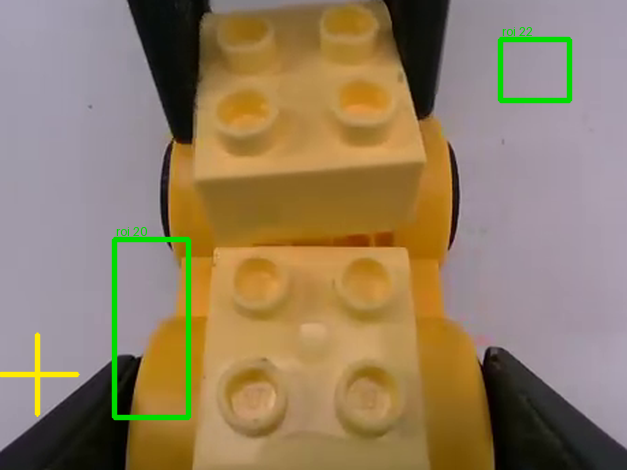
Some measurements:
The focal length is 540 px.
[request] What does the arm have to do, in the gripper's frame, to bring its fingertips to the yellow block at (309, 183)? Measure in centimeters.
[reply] Go 0.0 centimetres to the right, 3.9 centimetres up and 0.1 centimetres forward.
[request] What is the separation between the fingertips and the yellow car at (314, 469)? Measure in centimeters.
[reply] 2.7 centimetres.
